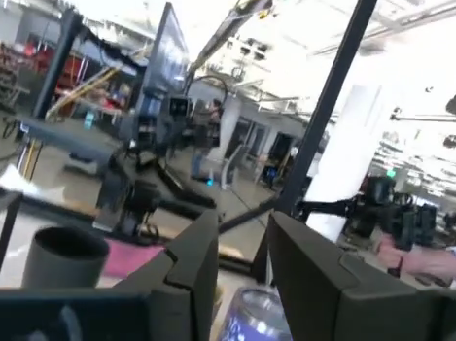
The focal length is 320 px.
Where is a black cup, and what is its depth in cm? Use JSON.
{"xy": [55, 258], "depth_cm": 28.2}
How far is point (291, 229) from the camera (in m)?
0.088
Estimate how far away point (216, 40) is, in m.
3.659
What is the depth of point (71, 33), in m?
1.230
